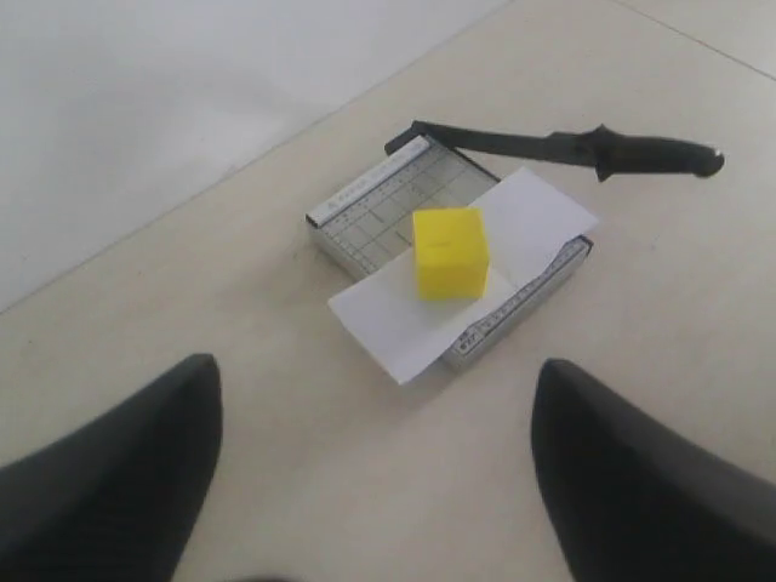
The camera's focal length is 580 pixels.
Measured from the fingertips, the yellow cube is 0.39m away.
